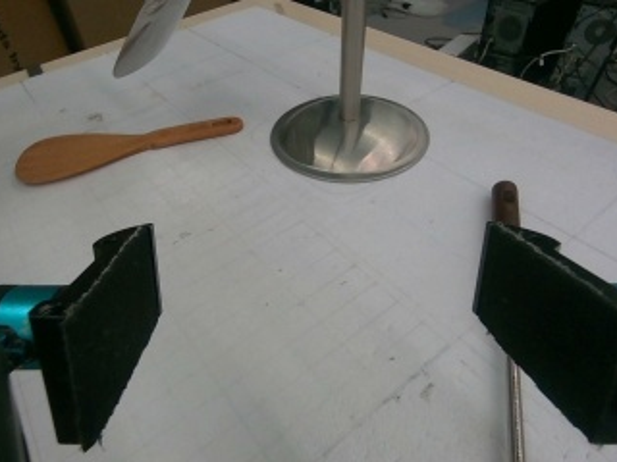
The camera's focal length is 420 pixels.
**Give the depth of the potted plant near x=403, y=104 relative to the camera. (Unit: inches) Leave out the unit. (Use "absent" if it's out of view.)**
absent

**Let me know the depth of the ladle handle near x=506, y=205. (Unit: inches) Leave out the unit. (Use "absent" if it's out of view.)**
12.1

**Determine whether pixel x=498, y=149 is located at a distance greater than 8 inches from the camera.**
Yep

